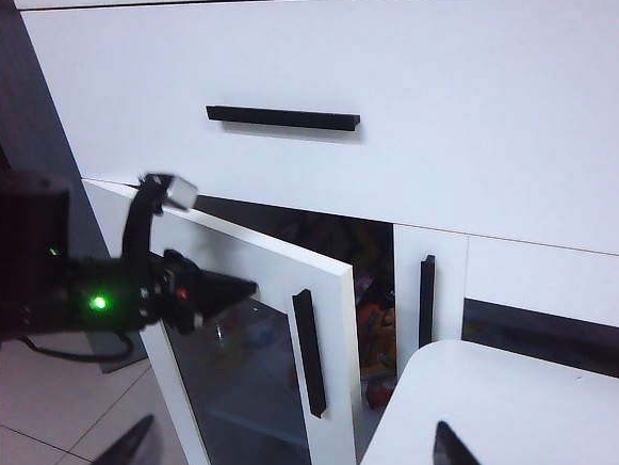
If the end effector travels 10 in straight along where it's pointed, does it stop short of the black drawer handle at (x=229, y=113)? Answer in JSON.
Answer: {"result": true}
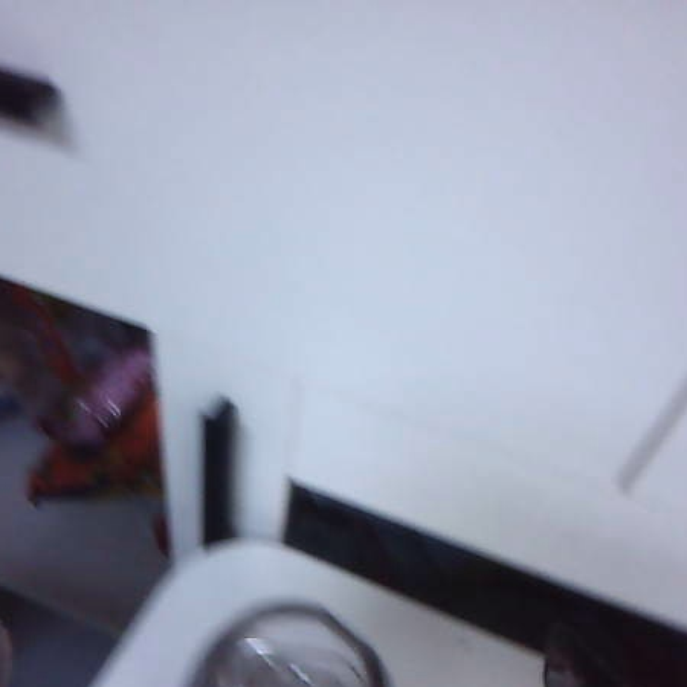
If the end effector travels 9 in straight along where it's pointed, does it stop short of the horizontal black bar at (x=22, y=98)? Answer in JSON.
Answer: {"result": false}
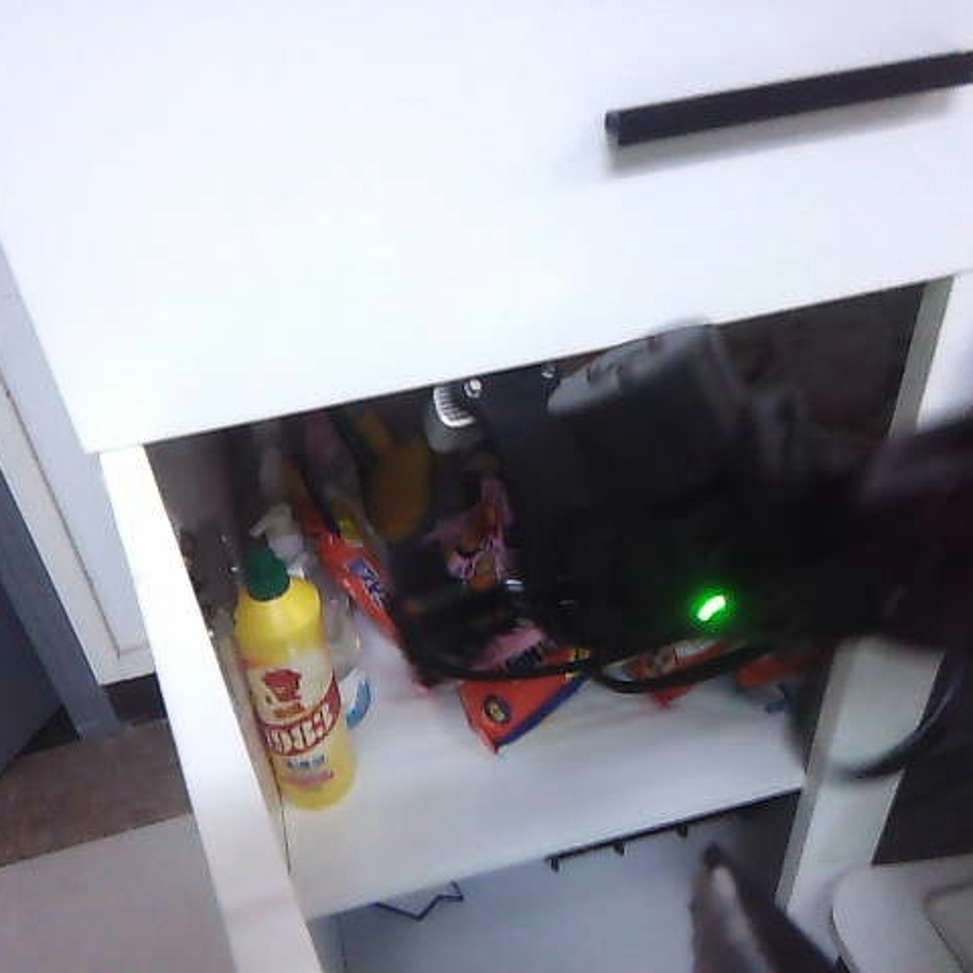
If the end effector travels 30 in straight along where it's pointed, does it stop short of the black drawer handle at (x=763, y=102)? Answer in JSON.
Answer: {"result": false}
